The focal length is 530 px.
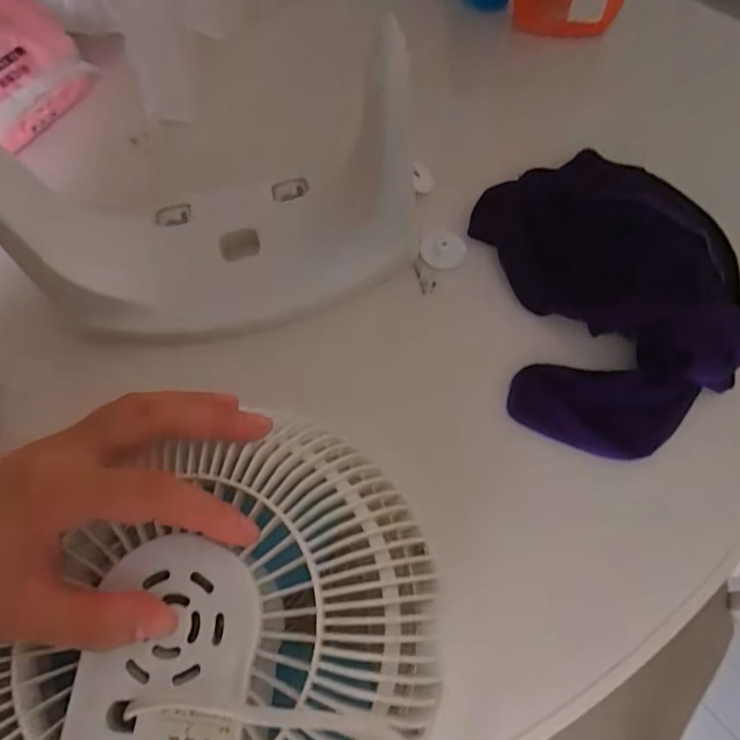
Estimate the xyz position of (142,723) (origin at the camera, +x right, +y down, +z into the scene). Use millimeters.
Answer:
(-83, 129, 195)

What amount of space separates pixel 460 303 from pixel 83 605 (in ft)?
1.028

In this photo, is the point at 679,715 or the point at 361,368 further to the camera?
the point at 679,715

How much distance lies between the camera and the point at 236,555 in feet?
0.718

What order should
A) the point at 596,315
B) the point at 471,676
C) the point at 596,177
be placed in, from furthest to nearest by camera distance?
1. the point at 596,177
2. the point at 596,315
3. the point at 471,676

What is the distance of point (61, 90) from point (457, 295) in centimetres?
40.3

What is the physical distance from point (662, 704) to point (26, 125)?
87.6 cm

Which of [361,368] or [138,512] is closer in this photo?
[138,512]

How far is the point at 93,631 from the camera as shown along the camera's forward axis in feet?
0.643

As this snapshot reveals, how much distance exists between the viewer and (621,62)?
547 millimetres

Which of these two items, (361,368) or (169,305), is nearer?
(169,305)

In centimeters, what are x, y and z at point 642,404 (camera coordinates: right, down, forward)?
(18.5, 2.3, 36.2)

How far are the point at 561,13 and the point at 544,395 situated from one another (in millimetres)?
387

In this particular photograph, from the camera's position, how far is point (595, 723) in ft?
1.948

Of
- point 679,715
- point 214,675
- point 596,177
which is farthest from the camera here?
point 679,715

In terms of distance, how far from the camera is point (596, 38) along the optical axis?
53.4 centimetres

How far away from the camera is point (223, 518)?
212mm

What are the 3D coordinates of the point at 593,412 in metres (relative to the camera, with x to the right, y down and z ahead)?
(0.154, 0.029, 0.368)

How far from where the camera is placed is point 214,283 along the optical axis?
41.1cm

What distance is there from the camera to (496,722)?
30.9cm

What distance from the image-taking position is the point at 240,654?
0.672 ft

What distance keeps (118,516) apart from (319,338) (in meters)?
0.246

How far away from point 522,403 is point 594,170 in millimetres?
210
